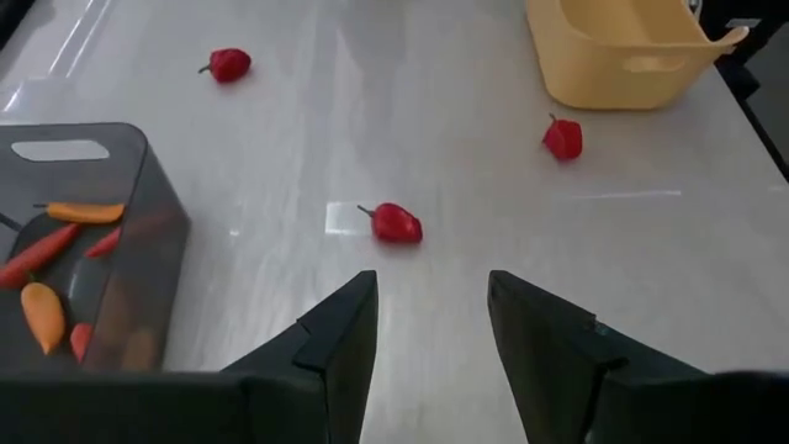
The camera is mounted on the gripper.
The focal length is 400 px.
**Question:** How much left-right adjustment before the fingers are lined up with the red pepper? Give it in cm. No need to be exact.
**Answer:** 1 cm to the left

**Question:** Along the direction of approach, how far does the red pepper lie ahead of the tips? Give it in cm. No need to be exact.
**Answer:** 17 cm

